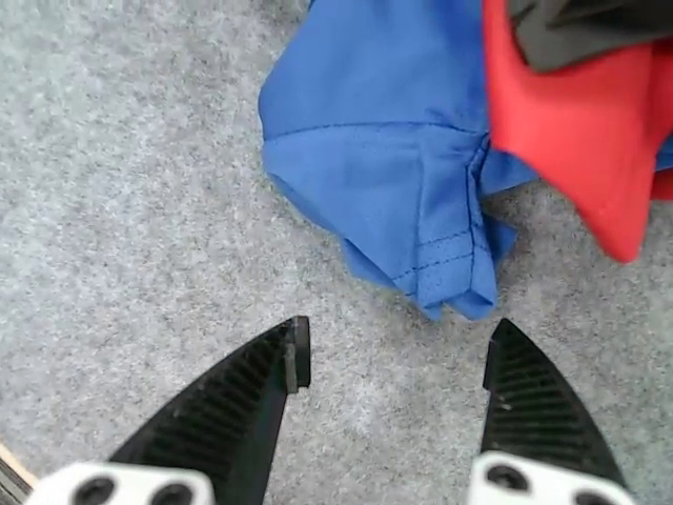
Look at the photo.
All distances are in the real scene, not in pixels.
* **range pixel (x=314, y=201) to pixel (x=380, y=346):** 7.4 cm
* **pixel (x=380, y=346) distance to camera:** 18.6 cm
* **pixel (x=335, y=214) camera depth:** 13.8 cm
